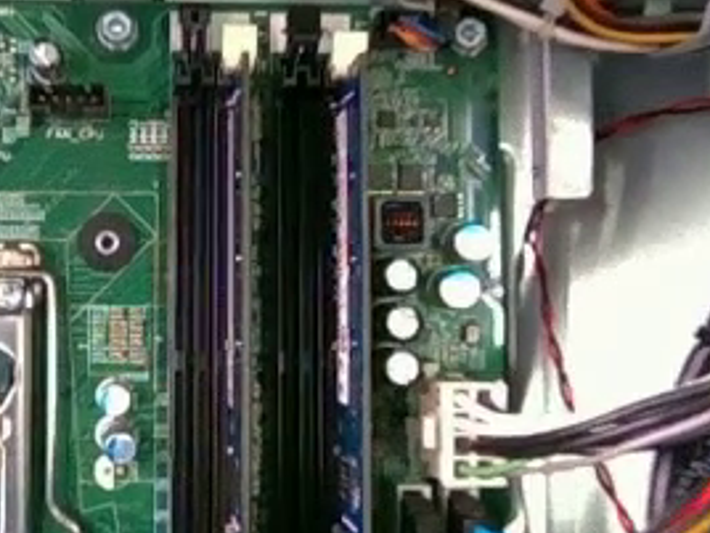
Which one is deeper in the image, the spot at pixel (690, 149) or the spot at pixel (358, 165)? spot at pixel (690, 149)
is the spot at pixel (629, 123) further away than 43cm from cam no
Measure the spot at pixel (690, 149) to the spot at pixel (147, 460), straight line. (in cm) 14
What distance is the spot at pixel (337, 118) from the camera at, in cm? 20
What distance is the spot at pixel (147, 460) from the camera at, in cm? 21
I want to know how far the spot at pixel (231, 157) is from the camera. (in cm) 21
